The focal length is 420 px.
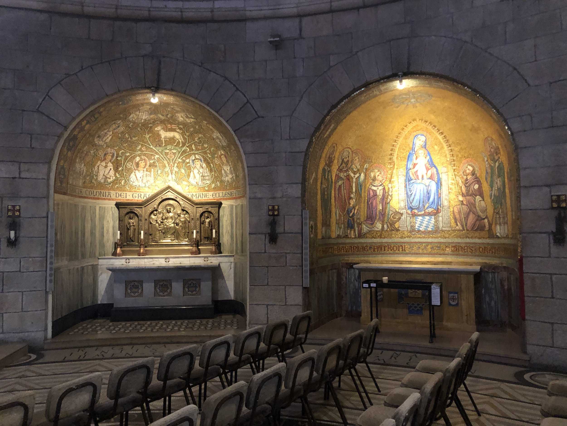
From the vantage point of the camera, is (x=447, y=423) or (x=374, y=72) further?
(x=374, y=72)

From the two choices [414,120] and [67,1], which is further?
[414,120]

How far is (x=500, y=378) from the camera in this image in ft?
20.2

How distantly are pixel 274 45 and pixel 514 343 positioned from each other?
7222 millimetres

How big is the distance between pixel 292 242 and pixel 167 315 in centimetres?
374

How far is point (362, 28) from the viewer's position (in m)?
8.12

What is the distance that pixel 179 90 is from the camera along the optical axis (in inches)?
336

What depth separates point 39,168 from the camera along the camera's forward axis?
801 cm

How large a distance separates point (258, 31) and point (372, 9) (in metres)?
2.28

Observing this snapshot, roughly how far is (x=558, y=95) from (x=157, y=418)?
7.40 m

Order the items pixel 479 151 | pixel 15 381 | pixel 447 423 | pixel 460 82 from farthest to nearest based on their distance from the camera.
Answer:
pixel 479 151 > pixel 460 82 > pixel 15 381 > pixel 447 423

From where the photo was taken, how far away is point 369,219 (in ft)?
33.6

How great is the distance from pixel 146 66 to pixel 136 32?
73 centimetres

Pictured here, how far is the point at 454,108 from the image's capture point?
8.95 meters

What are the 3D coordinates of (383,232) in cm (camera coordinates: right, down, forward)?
(242, 48, 1020)

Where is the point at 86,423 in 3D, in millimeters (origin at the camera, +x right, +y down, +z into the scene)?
(-1757, 1874, 3758)

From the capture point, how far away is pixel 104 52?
8.42 meters

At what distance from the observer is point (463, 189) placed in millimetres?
9398

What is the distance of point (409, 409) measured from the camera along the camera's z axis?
9.60ft

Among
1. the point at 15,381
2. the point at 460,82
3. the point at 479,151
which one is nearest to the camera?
the point at 15,381

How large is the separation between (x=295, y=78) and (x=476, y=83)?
3.33 meters

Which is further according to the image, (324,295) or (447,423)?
(324,295)

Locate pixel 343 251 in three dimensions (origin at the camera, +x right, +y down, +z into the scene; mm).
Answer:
(1443, 927, 10141)
